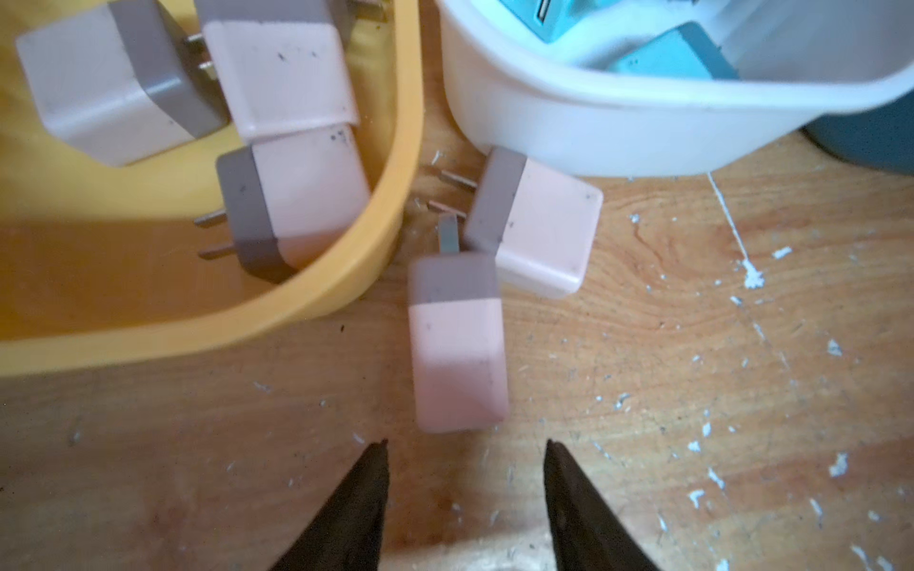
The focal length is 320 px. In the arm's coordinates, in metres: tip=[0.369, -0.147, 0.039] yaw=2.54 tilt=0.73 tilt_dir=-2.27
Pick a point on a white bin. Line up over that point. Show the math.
White bin: pixel (820, 56)
Going straight down, the gripper lands at: (456, 438)
Error right in the image ≈ 0.133 m
Error up in the image ≈ 0.130 m
Image right, in the arm's axes = (cos(yaw), sin(yaw)) = (cos(2.54), sin(2.54)) = (-0.824, 0.566)
Image up, in the arm's axes = (-sin(yaw), cos(yaw)) = (-0.566, -0.824)
Move = error right * image right + error up * image up = 0.133 * (-0.824, 0.566) + 0.130 * (-0.566, -0.824) = (-0.183, -0.032) m
New position = tip + move = (0.369, -0.147) + (-0.183, -0.032) = (0.186, -0.179) m
Distance to move = sqrt((-0.183)^2 + (-0.032)^2) = 0.186 m
Already lined up (within 0.02 m)? 0.186 >= 0.02, so no
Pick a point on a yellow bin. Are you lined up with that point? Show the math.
Yellow bin: pixel (112, 294)
Going straight down, the gripper lands at: (456, 438)
Error right in the image ≈ -0.128 m
Error up in the image ≈ 0.048 m
Image right, in the arm's axes = (cos(yaw), sin(yaw)) = (cos(2.54), sin(2.54)) = (-0.824, 0.566)
Image up, in the arm's axes = (-sin(yaw), cos(yaw)) = (-0.566, -0.824)
Move = error right * image right + error up * image up = -0.128 * (-0.824, 0.566) + 0.048 * (-0.566, -0.824) = (0.078, -0.112) m
New position = tip + move = (0.369, -0.147) + (0.078, -0.112) = (0.447, -0.259) m
Distance to move = sqrt(0.078^2 + (-0.112)^2) = 0.136 m
Lined up (within 0.02 m)? 0.136 >= 0.02, so no
